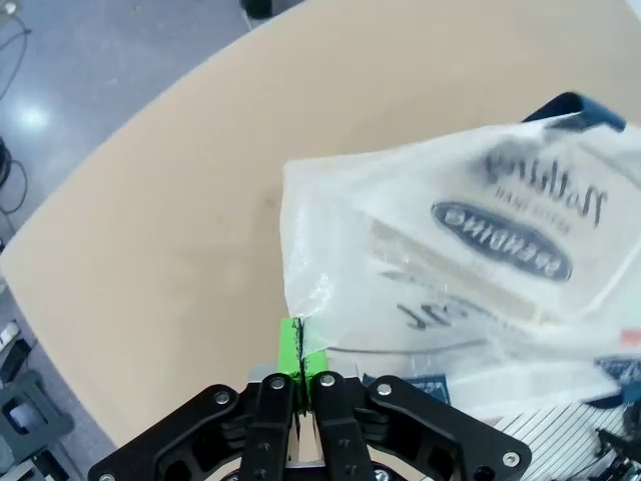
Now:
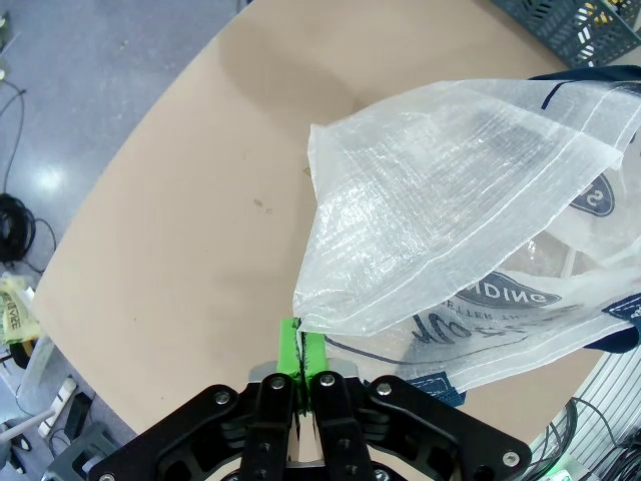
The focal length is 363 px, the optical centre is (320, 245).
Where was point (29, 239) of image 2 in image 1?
[2, 179]
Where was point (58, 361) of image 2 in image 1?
[7, 302]
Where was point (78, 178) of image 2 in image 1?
[62, 130]
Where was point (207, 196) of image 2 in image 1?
[178, 202]
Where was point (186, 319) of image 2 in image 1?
[138, 305]
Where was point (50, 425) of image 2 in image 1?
out of view
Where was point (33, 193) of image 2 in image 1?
[16, 134]
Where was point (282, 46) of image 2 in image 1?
[276, 78]
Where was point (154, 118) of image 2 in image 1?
[146, 117]
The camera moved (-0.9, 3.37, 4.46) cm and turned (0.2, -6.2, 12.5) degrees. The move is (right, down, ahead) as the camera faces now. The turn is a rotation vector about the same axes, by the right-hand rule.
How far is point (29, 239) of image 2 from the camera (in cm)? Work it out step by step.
In image 1: (2, 179)
Lens distortion: too large to triangulate
Depth: about 133.9 cm
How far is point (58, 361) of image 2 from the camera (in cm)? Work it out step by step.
In image 1: (7, 302)
Lens distortion: too large to triangulate
Depth: about 135.0 cm
